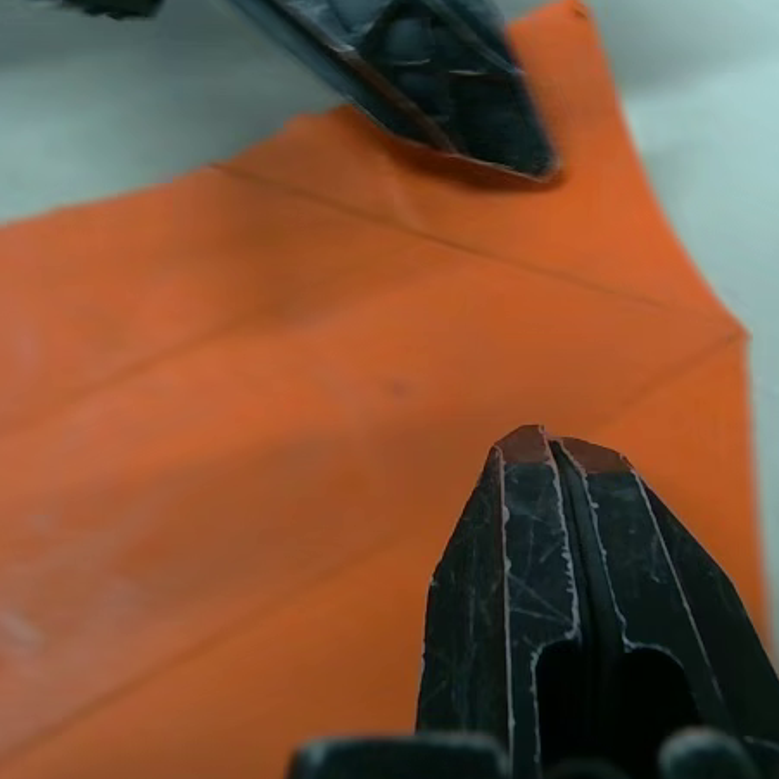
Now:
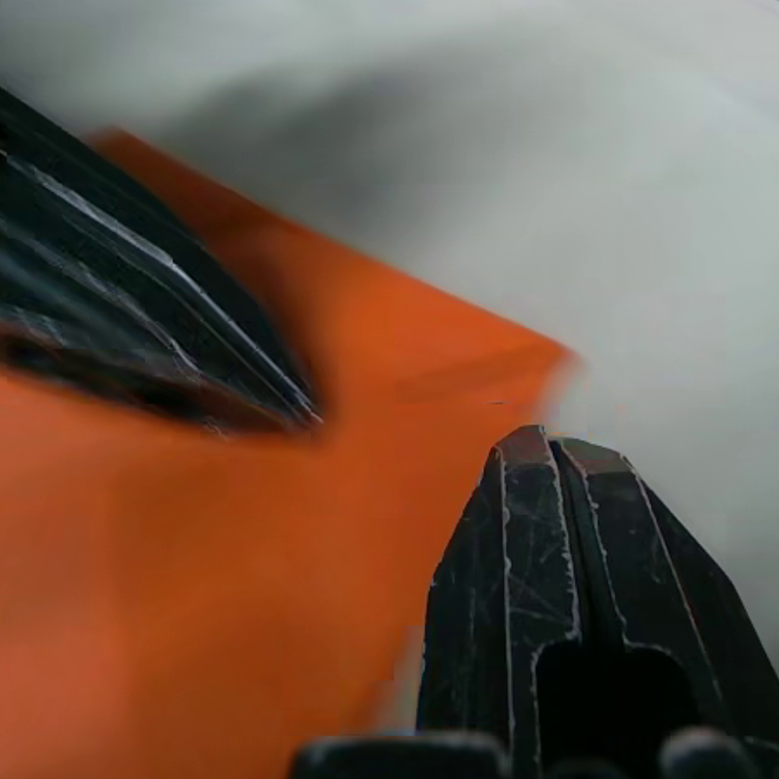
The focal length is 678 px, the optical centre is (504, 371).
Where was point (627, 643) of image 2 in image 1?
on the gripper
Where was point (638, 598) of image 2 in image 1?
on the gripper
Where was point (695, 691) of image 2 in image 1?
on the gripper
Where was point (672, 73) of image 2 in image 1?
out of view
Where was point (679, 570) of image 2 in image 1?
on the gripper
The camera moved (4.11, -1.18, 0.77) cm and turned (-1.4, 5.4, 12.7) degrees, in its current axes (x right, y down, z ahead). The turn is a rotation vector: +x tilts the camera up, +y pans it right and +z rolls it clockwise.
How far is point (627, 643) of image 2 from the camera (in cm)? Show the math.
Same point in image 1: it moves with the camera, so can't triangulate
Depth: about 5.9 cm
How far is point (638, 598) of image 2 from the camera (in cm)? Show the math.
Same point in image 1: it moves with the camera, so can't triangulate
Depth: about 6.3 cm
